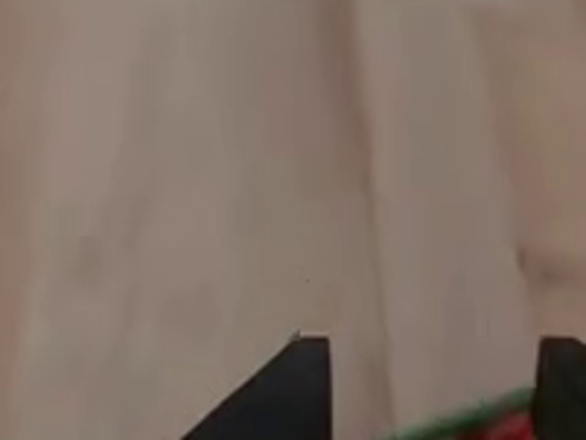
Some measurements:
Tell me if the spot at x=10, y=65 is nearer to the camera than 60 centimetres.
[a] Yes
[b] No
a
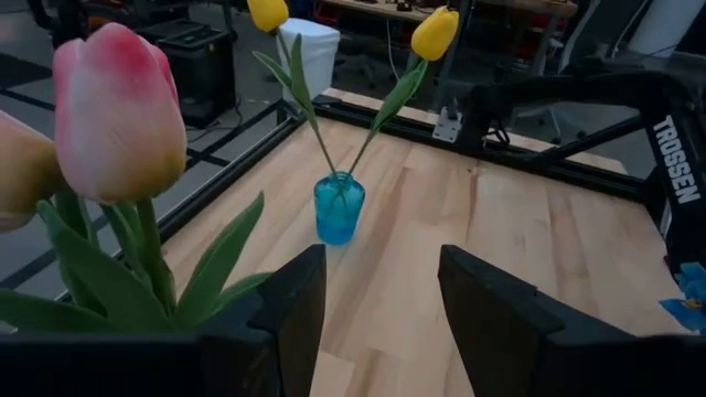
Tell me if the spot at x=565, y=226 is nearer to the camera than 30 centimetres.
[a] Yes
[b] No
b
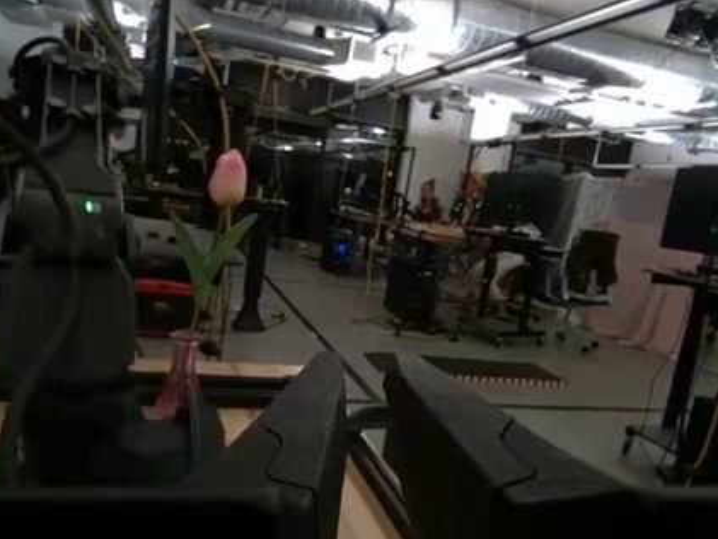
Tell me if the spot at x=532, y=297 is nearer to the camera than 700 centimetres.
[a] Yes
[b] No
a
